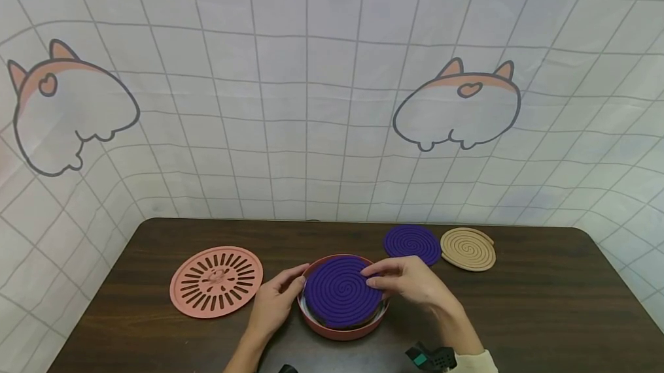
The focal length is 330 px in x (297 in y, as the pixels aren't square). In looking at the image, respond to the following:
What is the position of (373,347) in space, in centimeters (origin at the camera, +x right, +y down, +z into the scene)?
(6.8, 29.4, 51.8)

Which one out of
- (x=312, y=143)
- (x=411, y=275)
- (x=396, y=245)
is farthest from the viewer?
(x=396, y=245)

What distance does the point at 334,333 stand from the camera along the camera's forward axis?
512mm

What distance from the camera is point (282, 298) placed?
1.678 feet

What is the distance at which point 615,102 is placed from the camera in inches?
19.77

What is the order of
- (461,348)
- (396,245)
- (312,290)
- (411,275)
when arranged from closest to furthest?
1. (461,348)
2. (411,275)
3. (312,290)
4. (396,245)

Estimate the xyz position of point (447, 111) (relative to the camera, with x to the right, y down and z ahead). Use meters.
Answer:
(0.187, -0.134, 0.522)

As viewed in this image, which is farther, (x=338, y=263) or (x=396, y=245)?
(x=396, y=245)

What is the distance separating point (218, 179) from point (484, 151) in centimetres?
51.3

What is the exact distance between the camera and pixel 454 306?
43.1cm

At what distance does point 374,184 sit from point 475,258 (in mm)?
272

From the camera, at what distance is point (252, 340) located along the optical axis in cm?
46.3

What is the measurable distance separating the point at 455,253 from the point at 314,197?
323 mm

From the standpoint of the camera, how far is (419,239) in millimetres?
693

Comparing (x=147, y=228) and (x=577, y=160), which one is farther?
(x=147, y=228)

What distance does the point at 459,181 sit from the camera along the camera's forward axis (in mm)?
647

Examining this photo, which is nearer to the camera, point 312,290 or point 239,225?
point 312,290

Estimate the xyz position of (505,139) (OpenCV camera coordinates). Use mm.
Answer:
(309, -94, 570)

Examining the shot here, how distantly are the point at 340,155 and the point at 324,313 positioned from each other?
0.302 m

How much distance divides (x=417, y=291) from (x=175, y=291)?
16.89 inches

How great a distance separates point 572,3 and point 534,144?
0.802ft

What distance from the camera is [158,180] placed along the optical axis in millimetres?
662

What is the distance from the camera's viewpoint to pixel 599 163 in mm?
592
